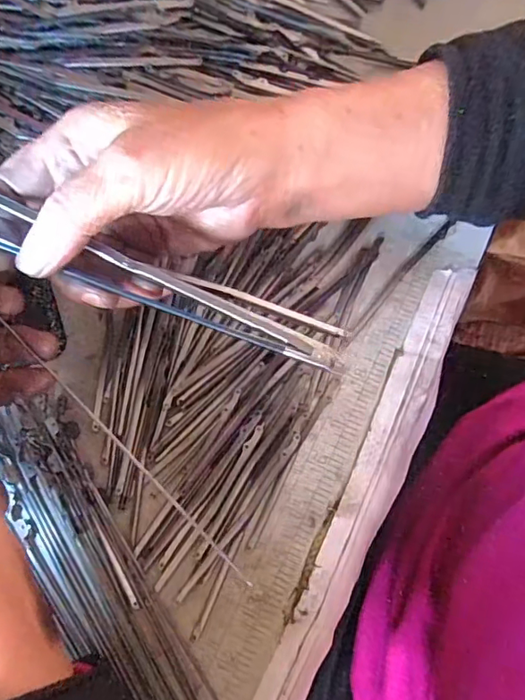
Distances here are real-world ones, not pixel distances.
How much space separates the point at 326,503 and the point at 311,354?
0.079m

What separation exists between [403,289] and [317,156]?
0.315 feet

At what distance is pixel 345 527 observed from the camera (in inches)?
9.27

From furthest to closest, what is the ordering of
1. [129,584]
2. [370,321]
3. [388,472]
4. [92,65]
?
[92,65] > [370,321] > [388,472] > [129,584]

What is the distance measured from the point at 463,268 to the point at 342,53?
6.07 inches

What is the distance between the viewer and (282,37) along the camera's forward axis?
35.1 cm

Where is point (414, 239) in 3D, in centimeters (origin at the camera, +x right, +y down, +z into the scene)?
(8.0, -5.3, 30.8)

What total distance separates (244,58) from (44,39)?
11.9 centimetres

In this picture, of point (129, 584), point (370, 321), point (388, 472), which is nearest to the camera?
point (129, 584)

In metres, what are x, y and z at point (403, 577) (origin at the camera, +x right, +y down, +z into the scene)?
(0.088, 0.151, 0.319)

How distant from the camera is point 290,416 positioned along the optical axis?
258 mm

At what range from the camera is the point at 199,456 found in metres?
0.244

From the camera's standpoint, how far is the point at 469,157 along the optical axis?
0.286m

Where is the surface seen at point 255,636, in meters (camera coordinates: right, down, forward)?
(-0.004, 0.133, 0.217)

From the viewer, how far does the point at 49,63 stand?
12.97 inches

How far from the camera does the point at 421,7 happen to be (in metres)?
0.381

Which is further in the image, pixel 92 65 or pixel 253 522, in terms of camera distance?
pixel 92 65

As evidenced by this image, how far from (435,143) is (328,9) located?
0.551 ft

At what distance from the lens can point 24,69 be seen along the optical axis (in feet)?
1.071

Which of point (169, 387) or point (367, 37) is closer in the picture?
point (169, 387)

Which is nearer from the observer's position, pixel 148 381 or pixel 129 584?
pixel 129 584

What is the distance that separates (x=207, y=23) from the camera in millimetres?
350

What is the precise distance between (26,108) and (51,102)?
0.59 inches
